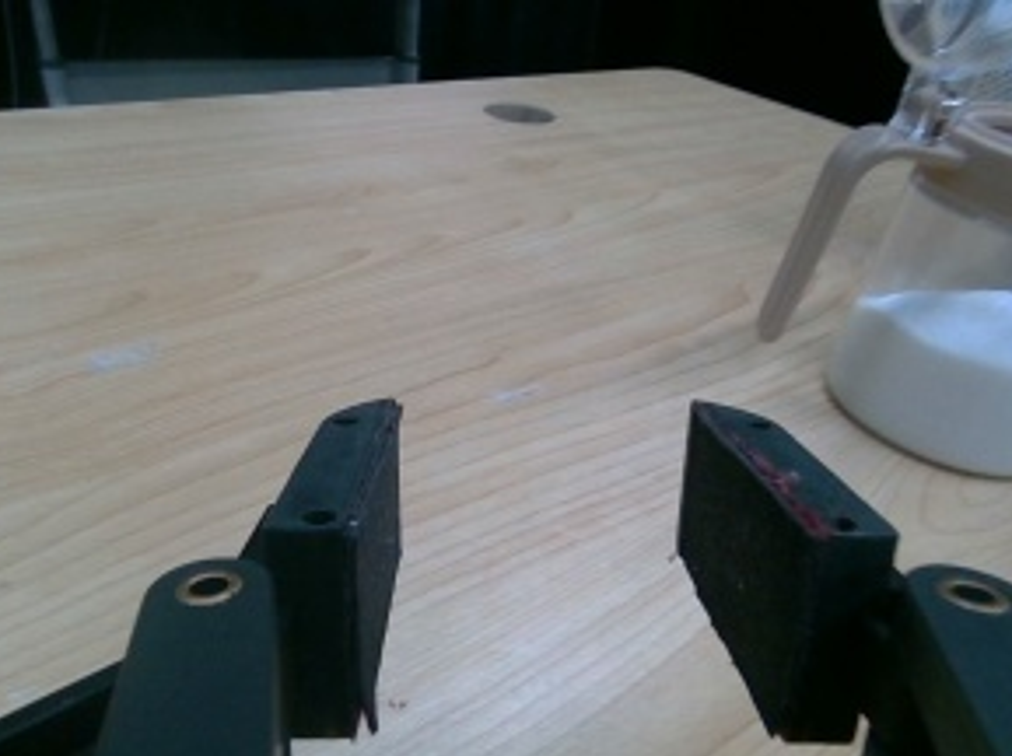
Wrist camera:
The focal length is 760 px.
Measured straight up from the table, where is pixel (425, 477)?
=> 0 millimetres
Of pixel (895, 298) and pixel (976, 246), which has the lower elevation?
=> pixel (895, 298)
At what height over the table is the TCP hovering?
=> 67 millimetres
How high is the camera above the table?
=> 140 millimetres
